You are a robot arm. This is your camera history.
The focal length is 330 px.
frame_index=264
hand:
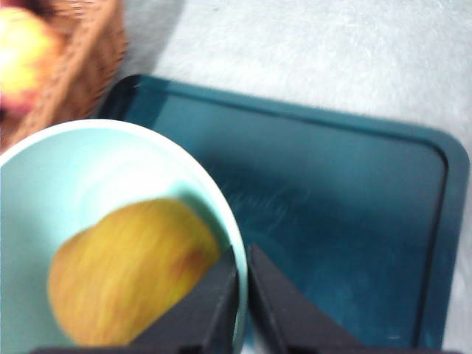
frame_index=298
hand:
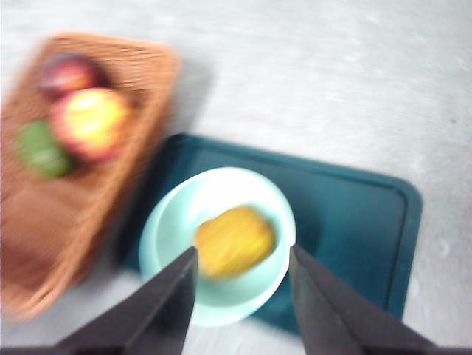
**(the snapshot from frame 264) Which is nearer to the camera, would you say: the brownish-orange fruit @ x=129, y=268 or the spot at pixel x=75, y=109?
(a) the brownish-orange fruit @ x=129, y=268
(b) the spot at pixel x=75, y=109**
a

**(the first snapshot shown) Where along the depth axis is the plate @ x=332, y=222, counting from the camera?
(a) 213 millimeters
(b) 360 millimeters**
a

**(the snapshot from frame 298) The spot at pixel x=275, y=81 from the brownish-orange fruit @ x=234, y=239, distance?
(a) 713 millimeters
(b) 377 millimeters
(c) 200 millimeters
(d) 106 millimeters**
c

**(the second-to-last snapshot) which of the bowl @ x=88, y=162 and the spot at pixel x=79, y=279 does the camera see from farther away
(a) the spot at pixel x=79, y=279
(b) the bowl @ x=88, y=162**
b

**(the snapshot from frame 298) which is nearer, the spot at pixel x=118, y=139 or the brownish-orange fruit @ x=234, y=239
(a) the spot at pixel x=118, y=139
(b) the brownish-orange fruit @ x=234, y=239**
b

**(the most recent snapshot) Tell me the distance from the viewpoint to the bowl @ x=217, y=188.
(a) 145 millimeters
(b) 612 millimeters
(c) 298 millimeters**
c

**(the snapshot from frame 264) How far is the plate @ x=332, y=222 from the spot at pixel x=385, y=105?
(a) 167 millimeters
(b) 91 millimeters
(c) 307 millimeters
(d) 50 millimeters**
b

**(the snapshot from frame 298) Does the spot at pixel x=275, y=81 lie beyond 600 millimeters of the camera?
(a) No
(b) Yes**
a

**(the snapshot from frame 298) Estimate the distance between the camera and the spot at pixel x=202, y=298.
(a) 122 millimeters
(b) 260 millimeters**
b

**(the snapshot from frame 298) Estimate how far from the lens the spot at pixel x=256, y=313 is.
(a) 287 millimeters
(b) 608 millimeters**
a

